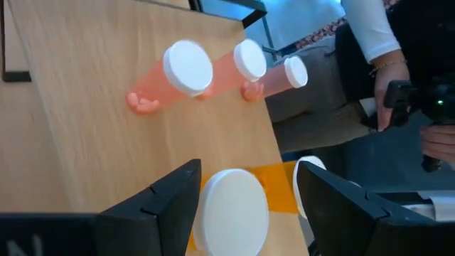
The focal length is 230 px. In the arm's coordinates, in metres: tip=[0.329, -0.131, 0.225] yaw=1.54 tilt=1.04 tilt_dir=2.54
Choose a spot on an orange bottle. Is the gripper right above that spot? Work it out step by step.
Orange bottle: at (179, 77)
Spot straight below the gripper: (153, 198)
Gap right in the picture ≈ -0.032 m, ignoring height (the point only appears right of the landing spot because of the viewpoint)
Gap up in the picture ≈ 0.050 m
Picture right, in the arm's axes = (cos(yaw), sin(yaw)) = (cos(1.54), sin(1.54)) = (0.031, 1.000)
Picture up, in the arm's axes = (-sin(yaw), cos(yaw)) = (-1.000, 0.031)
Move = gap right * picture right + gap up * picture up = -0.032 * (0.031, 1.000) + 0.050 * (-1.000, 0.031) = (-0.051, -0.030) m
Target = tip + move = (0.329, -0.131) + (-0.051, -0.030) = (0.278, -0.161) m
Length of the move = sqrt((-0.051)^2 + (-0.030)^2) = 0.059 m
Lined up (within 0.02 m)? 0.059 >= 0.02, so no
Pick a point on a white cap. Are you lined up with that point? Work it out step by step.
White cap: at (187, 63)
Spot straight below the gripper: (153, 198)
Gap right in the picture ≈ -0.029 m, ignoring height (the point only appears right of the landing spot because of the viewpoint)
Gap up in the picture ≈ 0.061 m
Picture right, in the arm's axes = (cos(yaw), sin(yaw)) = (cos(1.54), sin(1.54)) = (0.031, 1.000)
Picture up, in the arm's axes = (-sin(yaw), cos(yaw)) = (-1.000, 0.031)
Move = gap right * picture right + gap up * picture up = -0.029 * (0.031, 1.000) + 0.061 * (-1.000, 0.031) = (-0.062, -0.027) m
Target = tip + move = (0.329, -0.131) + (-0.062, -0.027) = (0.267, -0.158) m
Length of the move = sqrt((-0.062)^2 + (-0.027)^2) = 0.068 m
Lined up (within 0.02 m)? 0.068 >= 0.02, so no
